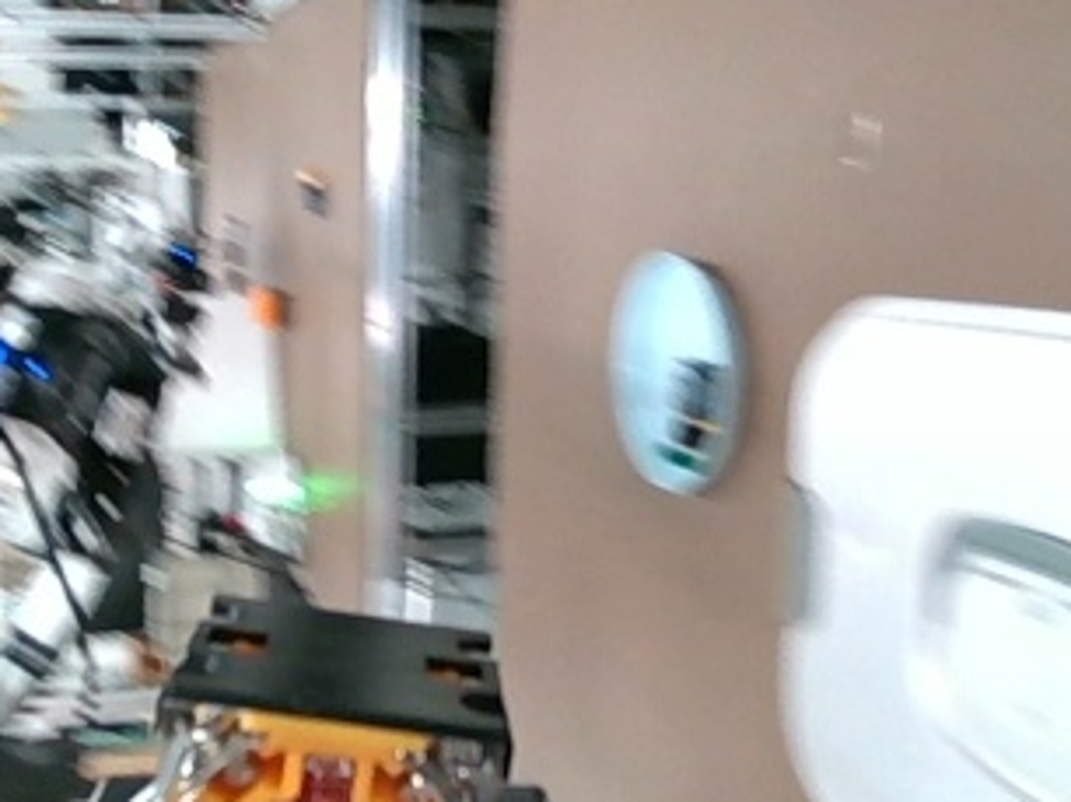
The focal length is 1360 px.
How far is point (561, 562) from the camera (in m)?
1.35
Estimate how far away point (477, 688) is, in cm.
14.9
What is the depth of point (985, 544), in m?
0.49
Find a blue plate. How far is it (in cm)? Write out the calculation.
Pixel: (677, 372)
Edge pixels: (679, 257), (679, 492)
Apparent size = 492 - 257 = 235 px
Real size ≈ 18.1 cm
Distance from the camera = focal length * real size / apparent size = 1360 * 18.1 / 235 = 104.7 cm
